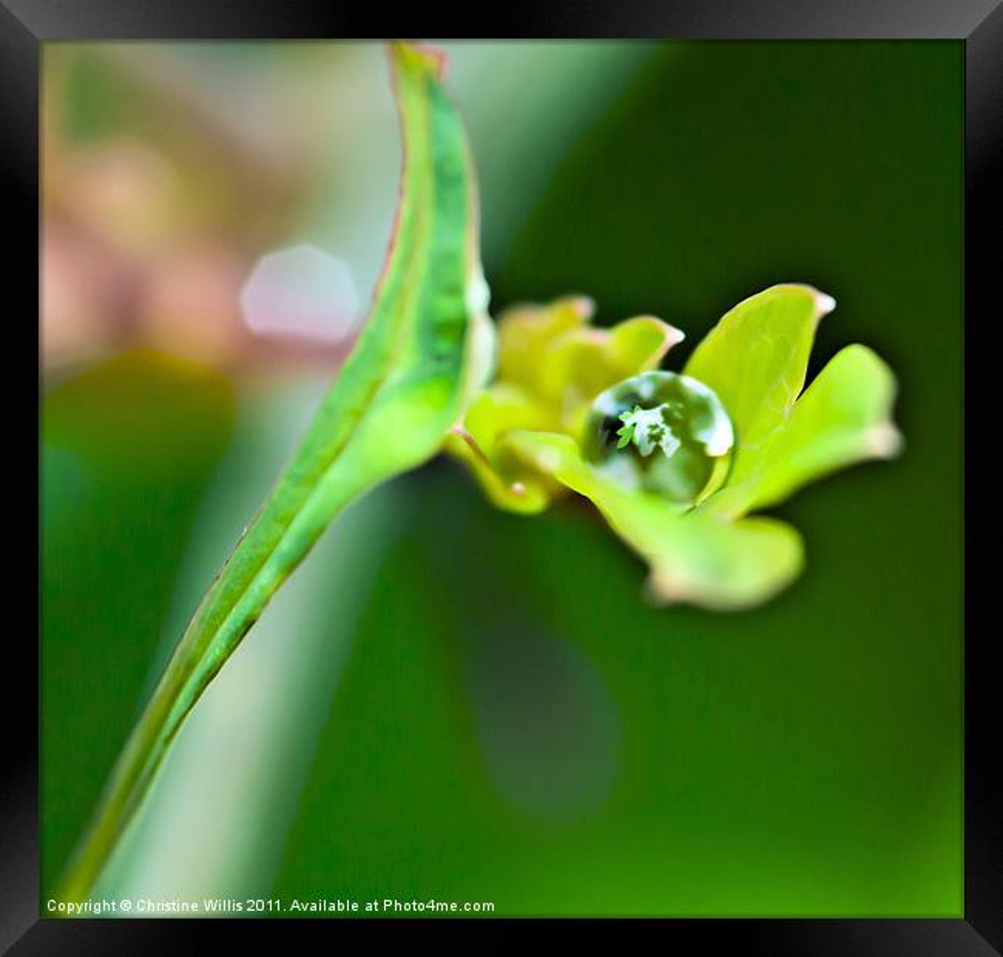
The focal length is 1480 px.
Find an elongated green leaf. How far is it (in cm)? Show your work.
Pixel: (347, 428)
Edge pixels: (76, 897), (465, 138)
Size in the image = sqrt((465 - 76)^2 + (897 - 138)^2) = 853 px
Actual size: about 2.5 cm
Distance = focal length * actual size / size in the image = 1480 * 2.5 / 853 = 4.3 cm
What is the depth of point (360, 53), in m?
0.05
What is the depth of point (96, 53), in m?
0.05
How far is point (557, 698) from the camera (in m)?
0.05
